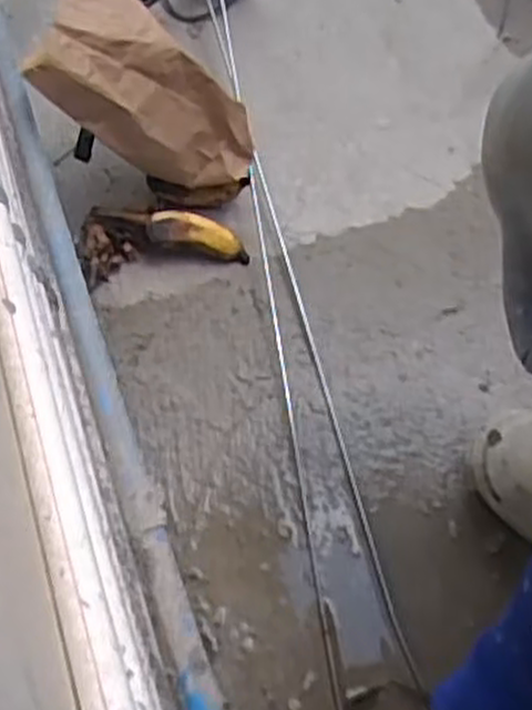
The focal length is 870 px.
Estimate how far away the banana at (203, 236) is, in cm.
83.4
